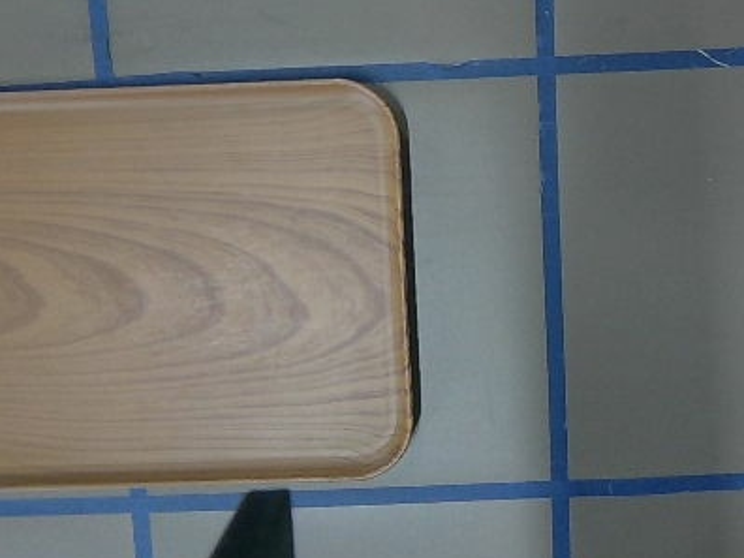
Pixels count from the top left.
<question>Give the distance from the end effector fingertips to the tray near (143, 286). Tell me briefly.</question>
<answer>Close to 38.9 centimeters.</answer>
